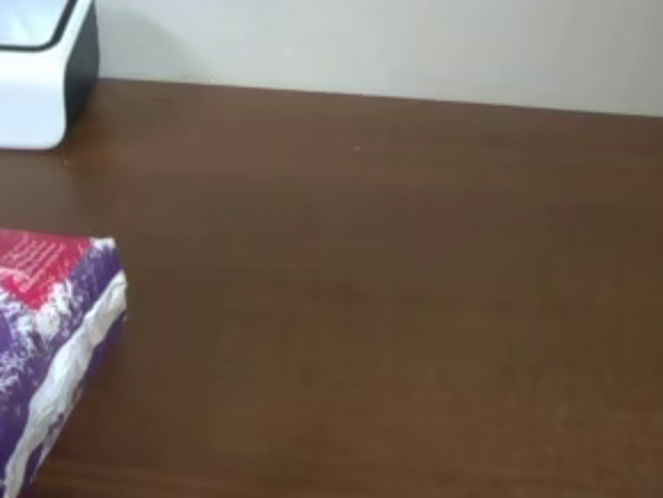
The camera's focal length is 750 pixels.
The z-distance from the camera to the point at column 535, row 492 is 30 cm.
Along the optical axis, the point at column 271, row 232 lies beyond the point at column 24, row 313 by 15 cm.
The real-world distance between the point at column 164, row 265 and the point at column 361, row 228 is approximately 12 cm.
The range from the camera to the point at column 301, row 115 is 58 cm.
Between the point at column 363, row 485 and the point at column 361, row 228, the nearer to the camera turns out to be the point at column 363, row 485.
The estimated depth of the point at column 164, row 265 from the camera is 41 cm.
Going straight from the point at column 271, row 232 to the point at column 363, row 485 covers 18 cm.
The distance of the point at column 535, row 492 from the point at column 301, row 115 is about 36 cm.
